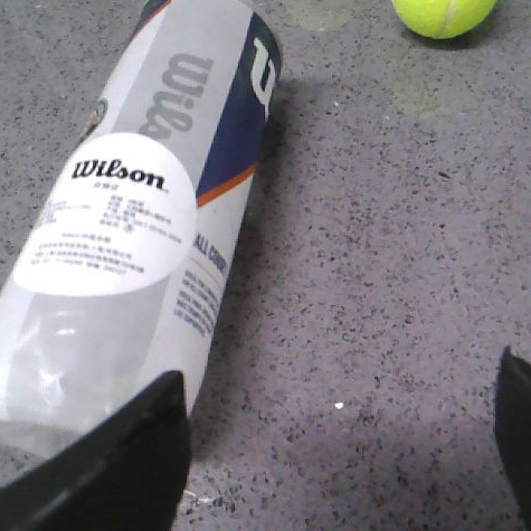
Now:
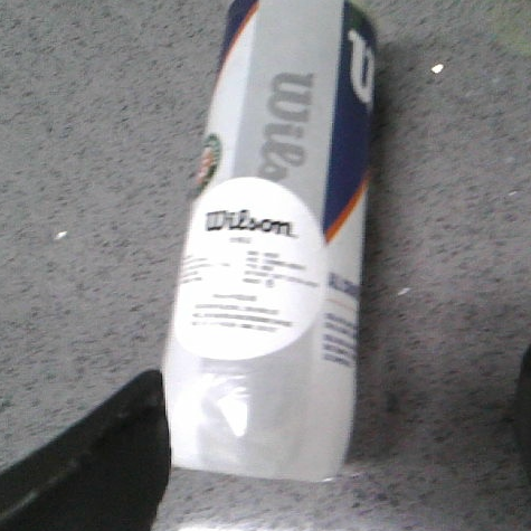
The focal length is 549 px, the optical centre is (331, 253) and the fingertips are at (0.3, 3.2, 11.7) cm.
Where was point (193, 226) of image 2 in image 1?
[60, 177]
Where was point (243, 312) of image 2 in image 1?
[92, 251]
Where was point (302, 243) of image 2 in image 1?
[172, 198]
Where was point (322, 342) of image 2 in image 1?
[176, 297]
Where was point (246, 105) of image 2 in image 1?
[141, 74]
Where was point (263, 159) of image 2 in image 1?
[147, 119]
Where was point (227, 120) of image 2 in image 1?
[120, 87]
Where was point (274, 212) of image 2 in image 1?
[148, 166]
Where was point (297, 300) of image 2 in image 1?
[156, 249]
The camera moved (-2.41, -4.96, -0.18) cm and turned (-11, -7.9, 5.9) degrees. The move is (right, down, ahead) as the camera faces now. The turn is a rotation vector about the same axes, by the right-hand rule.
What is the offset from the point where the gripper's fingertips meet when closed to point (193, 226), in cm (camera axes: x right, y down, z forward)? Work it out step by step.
Match in image 1: (60, 177)
Lens distortion: small
Corrected for the turn = (60, 177) rotated by (11, 7.9, -5.9) degrees = (129, 98)
Disparity in y = 98 - 226 = -128 px
Pixels from centre = 98 - 253 = -155 px
Depth = (focal length * move down - pixels from centre * move ahead) / disparity = (549 * (-4.96) - (-155) * (-0.18)) / (-128) = (-2723.04 - 27.9) / (-128) = -2750.94 / (-128) = 21.5 cm
Right of the camera = (x - centre x) * depth / focal length = (193 - 331) * 21.5 / 549 = -5.4 cm
Down from the camera = (y - centre y) * depth / focal length = (226 - 253) * 21.5 / 549 = -1.1 cm
Offset = (right, down, depth) - fingertips = (-5.4, -1.1, 21.5) - (0.3, 3.2, 11.7) = (-5.7, -4.3, 9.8) cm
Is that point where the fingertips would close? no
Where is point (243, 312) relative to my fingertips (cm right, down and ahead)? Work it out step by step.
Match in image 1: (92, 251)
Lens distortion: small
Corrected for the turn = (92, 251) rotated by (11, 7.9, -5.9) degrees = (170, 167)
Disparity in y = 167 - 312 = -145 px
Pixels from centre = 167 - 253 = -86 px
Depth = (focal length * move down - pixels from centre * move ahead) / disparity = (549 * (-4.96) - (-86) * (-0.18)) / (-145) = (-2723.04 - 15.48) / (-145) = -2738.52 / (-145) = 18.9 cm
Right of the camera = (x - centre x) * depth / focal length = (243 - 331) * 18.9 / 549 = -3.0 cm
Down from the camera = (y - centre y) * depth / focal length = (312 - 253) * 18.9 / 549 = 2.0 cm
Offset = (right, down, depth) - fingertips = (-3.0, 2.0, 18.9) - (0.3, 3.2, 11.7) = (-3.3, -1.2, 7.2) cm
Is that point where the fingertips would close? no
